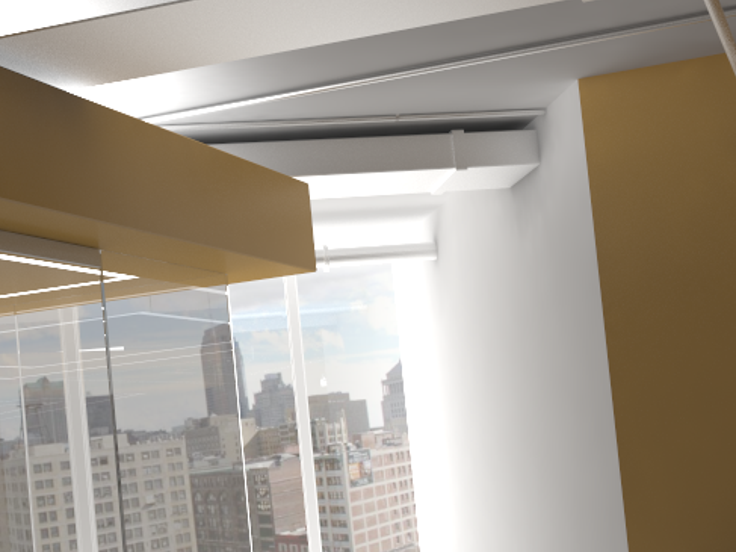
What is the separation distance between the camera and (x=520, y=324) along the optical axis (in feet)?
40.1

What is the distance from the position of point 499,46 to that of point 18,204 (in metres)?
3.66

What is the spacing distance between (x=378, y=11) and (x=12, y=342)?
277 centimetres

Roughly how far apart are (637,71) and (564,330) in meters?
2.20

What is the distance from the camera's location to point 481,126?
37.7 feet

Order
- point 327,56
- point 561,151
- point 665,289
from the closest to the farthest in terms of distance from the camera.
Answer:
point 327,56 < point 665,289 < point 561,151

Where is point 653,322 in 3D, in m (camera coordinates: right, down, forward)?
(2.13, 0.35, 9.85)

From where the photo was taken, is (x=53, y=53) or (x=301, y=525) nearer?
(x=53, y=53)

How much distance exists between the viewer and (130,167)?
26.6 ft

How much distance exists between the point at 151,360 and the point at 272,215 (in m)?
1.56

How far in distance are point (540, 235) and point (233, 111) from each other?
2.87m

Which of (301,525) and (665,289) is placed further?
(301,525)

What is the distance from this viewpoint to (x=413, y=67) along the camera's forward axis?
31.3ft

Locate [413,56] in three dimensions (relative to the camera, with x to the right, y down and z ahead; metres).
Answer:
(0.32, -1.50, 9.29)

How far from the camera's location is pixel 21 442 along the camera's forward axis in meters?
7.56

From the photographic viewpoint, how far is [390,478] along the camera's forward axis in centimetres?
1767

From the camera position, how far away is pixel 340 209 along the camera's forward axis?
1482 centimetres

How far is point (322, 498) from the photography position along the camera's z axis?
17500 mm

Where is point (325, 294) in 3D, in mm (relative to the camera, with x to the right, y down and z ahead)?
(-554, 246, 17896)

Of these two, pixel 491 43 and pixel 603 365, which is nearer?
pixel 491 43

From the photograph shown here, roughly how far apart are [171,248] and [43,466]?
1.78 m

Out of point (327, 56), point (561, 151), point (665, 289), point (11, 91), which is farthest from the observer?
point (561, 151)

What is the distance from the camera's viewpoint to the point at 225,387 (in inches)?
391
